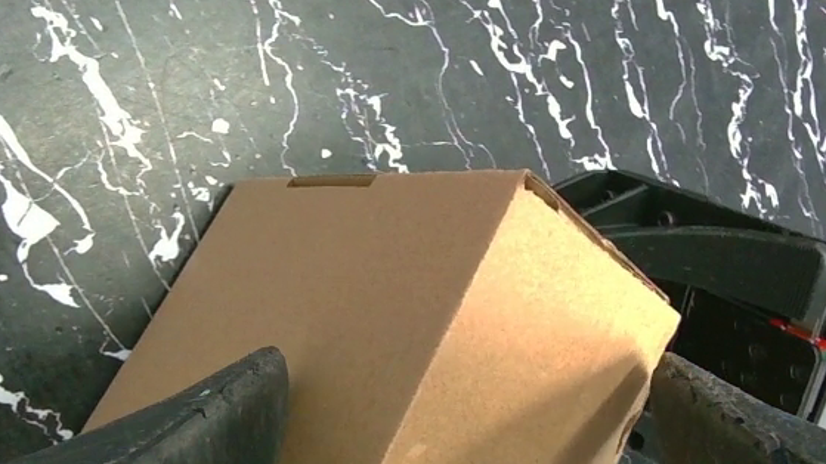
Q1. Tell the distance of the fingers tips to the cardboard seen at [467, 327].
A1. 2.6 cm.

